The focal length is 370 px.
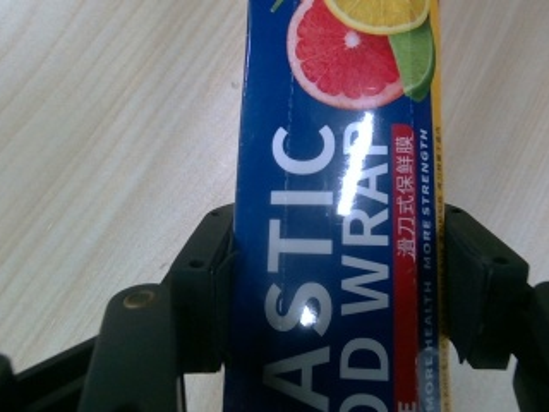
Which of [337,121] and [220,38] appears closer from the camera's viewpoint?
[337,121]

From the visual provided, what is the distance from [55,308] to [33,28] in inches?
4.50

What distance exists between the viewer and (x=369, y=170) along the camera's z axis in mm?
79

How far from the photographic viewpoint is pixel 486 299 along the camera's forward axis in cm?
6.6

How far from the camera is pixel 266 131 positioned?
0.084 metres

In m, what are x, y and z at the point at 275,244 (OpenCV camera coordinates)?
(0.000, 0.008, 0.080)

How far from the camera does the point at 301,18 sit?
88mm

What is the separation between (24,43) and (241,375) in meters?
0.161

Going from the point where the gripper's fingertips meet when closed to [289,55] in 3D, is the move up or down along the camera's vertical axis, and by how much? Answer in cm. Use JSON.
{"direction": "up", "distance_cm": 4.2}

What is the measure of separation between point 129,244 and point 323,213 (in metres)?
0.100

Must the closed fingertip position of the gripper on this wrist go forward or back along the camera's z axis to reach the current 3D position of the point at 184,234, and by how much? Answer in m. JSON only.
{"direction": "forward", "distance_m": 0.039}

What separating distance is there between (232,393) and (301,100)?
64 millimetres

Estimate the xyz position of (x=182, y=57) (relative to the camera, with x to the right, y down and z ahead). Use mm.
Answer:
(-38, -62, 158)

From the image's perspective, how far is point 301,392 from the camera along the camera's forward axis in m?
0.073

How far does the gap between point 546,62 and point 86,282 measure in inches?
8.57

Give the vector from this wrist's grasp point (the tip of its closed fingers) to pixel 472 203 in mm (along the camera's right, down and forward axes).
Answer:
(68, -9, 40)

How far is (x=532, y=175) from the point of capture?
0.507ft

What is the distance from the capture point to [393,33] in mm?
85

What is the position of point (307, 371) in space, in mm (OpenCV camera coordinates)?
(7, 33, 74)

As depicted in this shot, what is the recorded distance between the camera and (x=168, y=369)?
0.053m

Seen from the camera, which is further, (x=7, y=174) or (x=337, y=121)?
(x=7, y=174)

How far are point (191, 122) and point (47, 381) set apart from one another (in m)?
0.112

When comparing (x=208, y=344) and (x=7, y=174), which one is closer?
(x=208, y=344)

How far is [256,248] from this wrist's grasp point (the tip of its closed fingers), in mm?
38

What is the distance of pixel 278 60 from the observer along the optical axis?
8.6 centimetres
